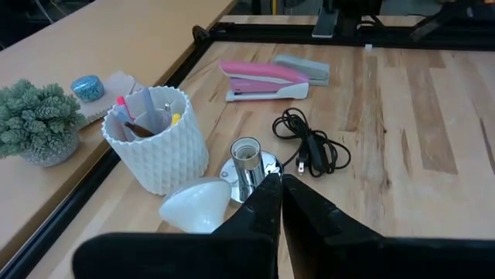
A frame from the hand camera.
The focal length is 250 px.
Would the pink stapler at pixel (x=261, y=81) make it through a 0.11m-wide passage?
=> Yes
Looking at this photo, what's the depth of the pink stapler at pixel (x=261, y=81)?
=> 48.5cm
